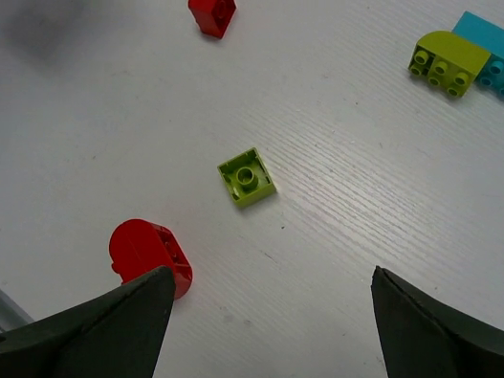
Please say distance from gripper finger tip until the small red lego at <142, 246>.
Answer: My estimate: 152 millimeters.
Please say distance from gripper finger tip until the yellow-green lego at <450, 61>.
Answer: My estimate: 210 millimeters.
